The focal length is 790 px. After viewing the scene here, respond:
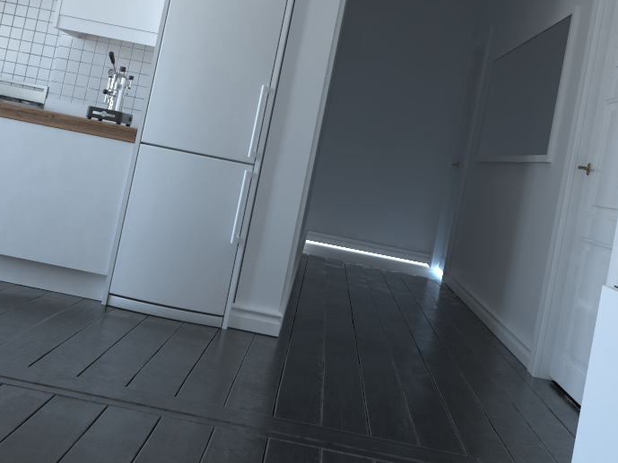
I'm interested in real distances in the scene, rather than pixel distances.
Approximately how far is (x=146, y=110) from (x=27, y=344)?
1314 mm

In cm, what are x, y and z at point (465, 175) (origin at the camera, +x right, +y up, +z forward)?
(148, 52, 743)

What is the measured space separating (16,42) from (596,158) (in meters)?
3.42

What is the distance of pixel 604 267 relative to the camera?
12.1 ft

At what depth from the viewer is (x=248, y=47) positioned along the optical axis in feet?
12.6

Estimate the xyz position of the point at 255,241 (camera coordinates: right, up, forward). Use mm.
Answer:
(-269, -45, 4007)

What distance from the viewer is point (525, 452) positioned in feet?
9.88

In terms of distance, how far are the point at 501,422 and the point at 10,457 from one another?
196 centimetres

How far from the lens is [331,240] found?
881 cm

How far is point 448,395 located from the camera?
358 centimetres

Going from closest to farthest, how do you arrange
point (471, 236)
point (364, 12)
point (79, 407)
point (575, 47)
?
point (79, 407), point (575, 47), point (471, 236), point (364, 12)

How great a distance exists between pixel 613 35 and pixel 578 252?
1.16 metres

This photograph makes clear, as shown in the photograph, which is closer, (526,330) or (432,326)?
(526,330)

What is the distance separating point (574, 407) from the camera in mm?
3813

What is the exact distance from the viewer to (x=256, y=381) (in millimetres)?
3217

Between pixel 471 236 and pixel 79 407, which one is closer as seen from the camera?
pixel 79 407

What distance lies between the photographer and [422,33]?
28.2 ft

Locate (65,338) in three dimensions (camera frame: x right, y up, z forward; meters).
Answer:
(-0.98, -0.42, 3.29)

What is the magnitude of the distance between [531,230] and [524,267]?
0.75 ft

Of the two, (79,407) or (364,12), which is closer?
(79,407)

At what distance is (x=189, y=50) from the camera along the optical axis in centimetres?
384

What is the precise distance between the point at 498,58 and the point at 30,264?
4346mm

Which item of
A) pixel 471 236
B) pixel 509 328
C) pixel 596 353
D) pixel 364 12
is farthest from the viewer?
pixel 364 12
